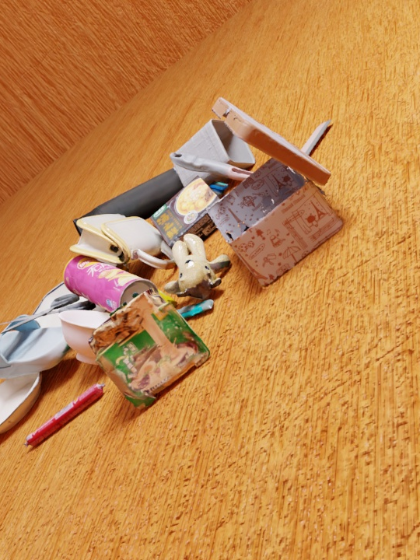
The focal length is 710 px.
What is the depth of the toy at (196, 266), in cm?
102.9
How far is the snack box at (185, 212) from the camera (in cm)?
120.7
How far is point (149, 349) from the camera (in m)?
0.855
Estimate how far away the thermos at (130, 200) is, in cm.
135.8
